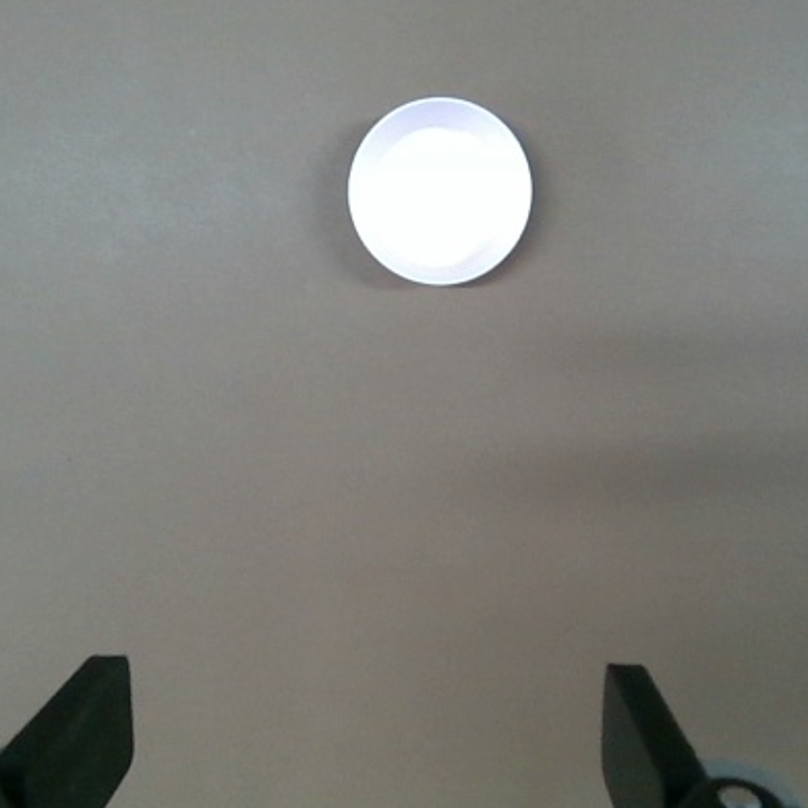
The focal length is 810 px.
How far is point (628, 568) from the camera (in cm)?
61.9
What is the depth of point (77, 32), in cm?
55.0
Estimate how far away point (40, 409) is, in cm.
59.8
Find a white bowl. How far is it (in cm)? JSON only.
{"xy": [442, 179], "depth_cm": 56.6}
